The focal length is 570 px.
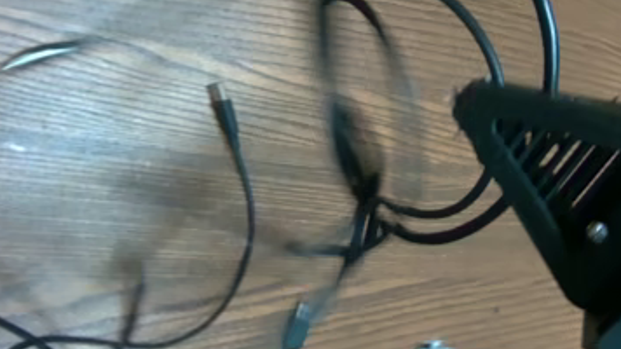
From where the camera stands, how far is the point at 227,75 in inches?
16.88

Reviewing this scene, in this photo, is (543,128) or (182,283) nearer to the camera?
(543,128)

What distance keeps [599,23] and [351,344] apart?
18.83 inches

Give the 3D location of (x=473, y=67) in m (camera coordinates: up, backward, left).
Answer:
(0.106, -0.548, -0.161)

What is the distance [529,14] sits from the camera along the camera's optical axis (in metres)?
0.586

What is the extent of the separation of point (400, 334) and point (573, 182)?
365mm

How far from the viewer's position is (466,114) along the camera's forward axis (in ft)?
0.619

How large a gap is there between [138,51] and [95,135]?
6.4 centimetres

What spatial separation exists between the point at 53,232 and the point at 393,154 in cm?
27.5

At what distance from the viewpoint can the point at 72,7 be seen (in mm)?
379

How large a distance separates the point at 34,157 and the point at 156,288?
117mm

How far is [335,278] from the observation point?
477mm

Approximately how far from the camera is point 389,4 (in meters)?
0.498

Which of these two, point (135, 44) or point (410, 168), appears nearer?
point (135, 44)

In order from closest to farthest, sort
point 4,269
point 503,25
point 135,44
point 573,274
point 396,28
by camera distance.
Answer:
point 573,274, point 4,269, point 135,44, point 396,28, point 503,25

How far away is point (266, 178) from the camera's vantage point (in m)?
0.445

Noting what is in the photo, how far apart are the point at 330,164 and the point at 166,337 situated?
7.15 inches

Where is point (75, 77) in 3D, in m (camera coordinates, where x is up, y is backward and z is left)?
(0.062, -0.380, 0.149)

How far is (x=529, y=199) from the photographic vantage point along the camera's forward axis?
0.581 ft

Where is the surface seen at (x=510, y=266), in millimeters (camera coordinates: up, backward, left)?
(-96, -579, -211)

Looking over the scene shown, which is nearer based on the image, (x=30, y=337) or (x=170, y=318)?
(x=30, y=337)

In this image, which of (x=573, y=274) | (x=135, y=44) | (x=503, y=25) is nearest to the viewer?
(x=573, y=274)

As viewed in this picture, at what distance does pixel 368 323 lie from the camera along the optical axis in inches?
19.46
